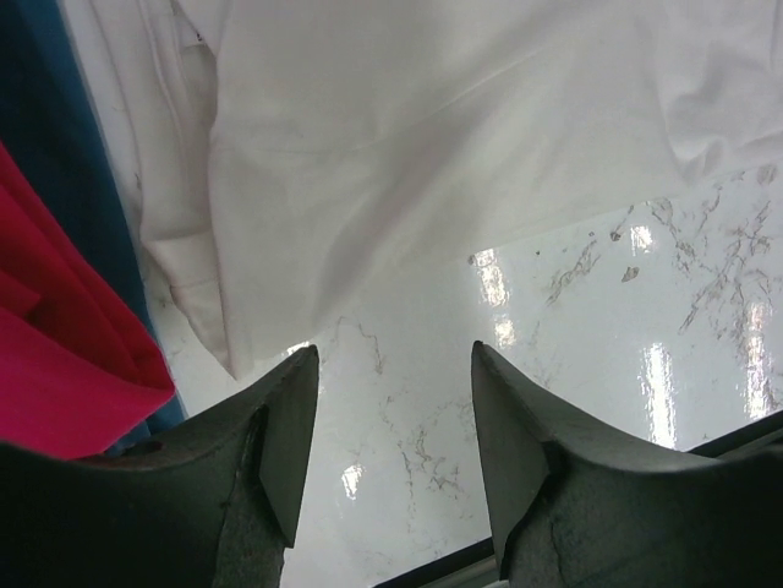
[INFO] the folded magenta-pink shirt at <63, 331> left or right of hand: left
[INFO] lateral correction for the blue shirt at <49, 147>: left
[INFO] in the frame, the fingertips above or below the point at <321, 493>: above
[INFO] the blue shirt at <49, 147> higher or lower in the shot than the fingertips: higher
